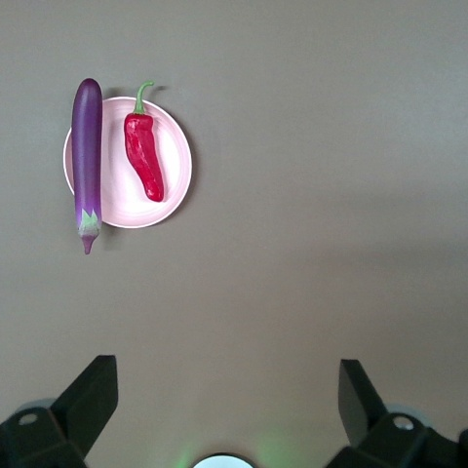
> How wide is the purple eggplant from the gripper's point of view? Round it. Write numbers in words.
four centimetres
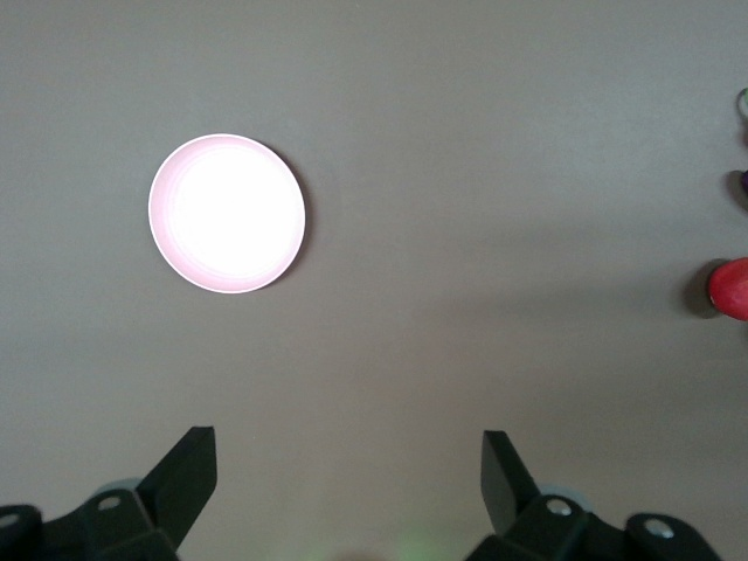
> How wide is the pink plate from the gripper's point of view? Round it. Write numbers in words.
nineteen centimetres
